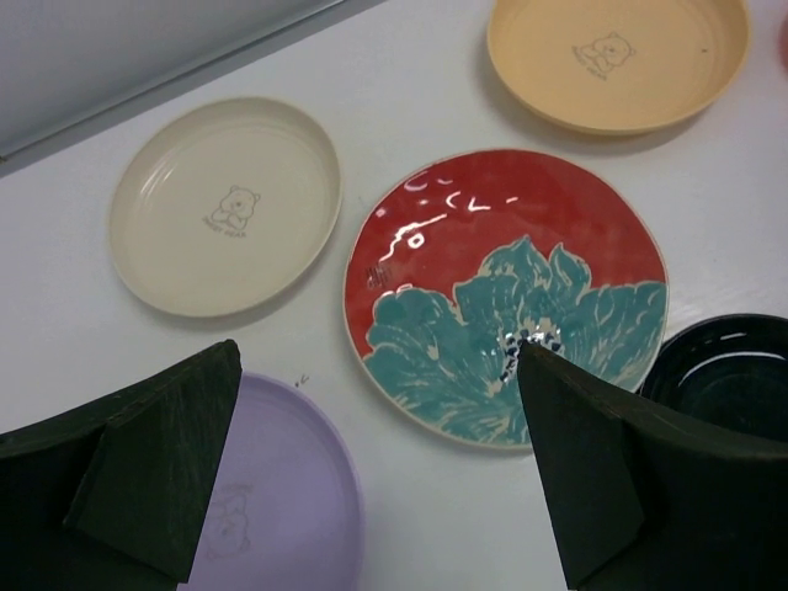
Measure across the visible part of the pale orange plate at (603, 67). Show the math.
Physical size ≈ 18.3 cm
Opposite edges: (495, 67), (741, 67)
Size in the image = 741 - 495 = 246 px
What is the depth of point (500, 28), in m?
0.414
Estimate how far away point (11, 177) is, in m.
0.455
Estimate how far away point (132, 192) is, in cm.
40.7
